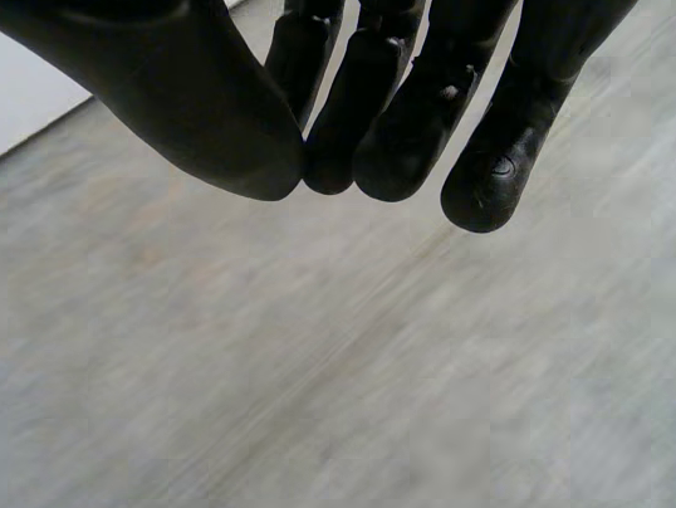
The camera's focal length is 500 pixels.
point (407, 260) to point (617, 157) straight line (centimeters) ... 30
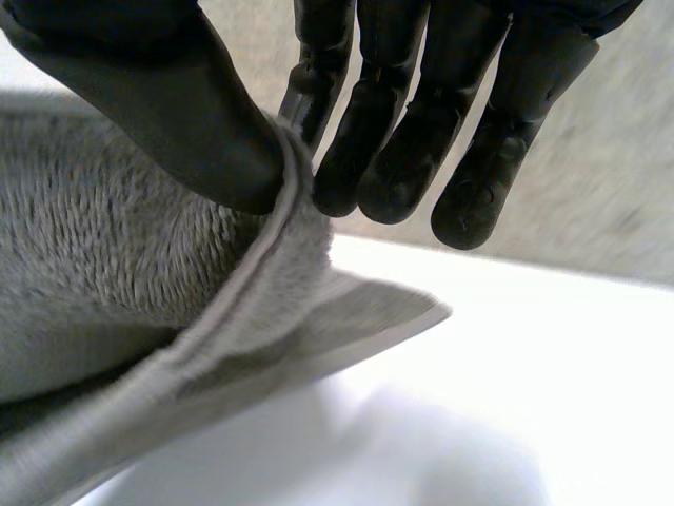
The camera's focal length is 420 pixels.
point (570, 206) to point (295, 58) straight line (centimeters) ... 43
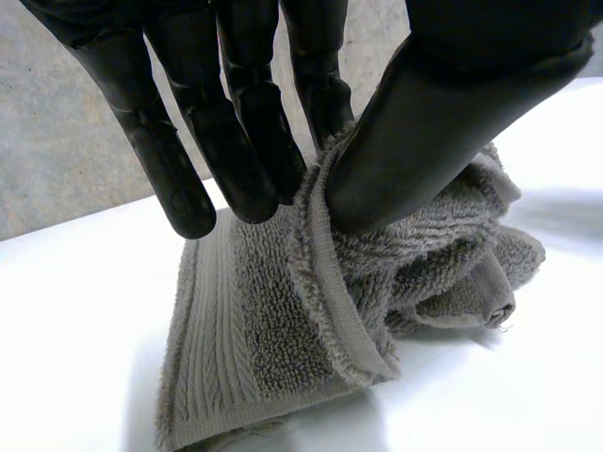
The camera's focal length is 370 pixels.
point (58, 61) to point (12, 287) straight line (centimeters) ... 33
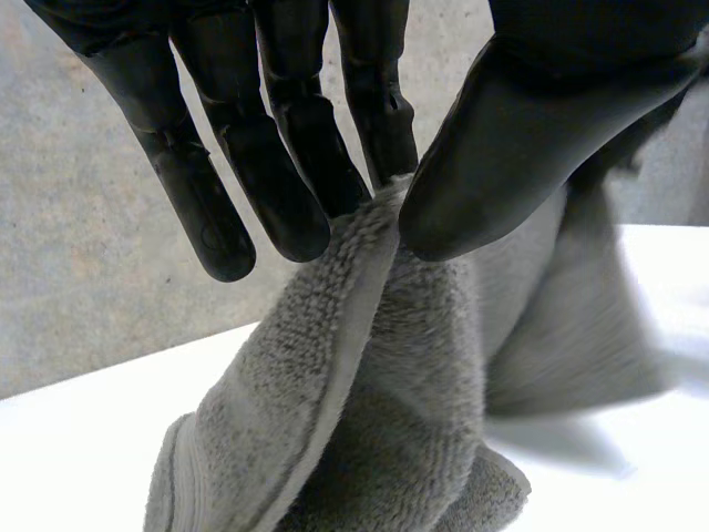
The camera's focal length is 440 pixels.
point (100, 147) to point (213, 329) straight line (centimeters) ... 30
